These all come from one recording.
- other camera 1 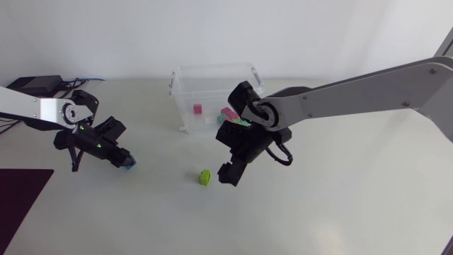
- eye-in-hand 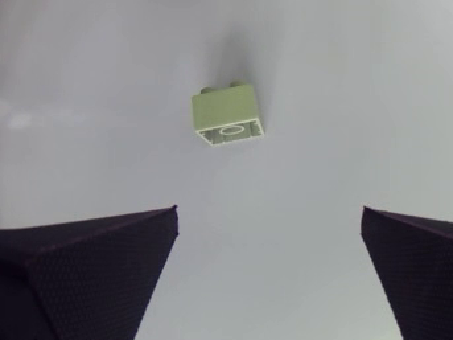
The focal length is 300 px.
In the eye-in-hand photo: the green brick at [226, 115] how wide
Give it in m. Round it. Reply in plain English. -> 0.03 meters wide.
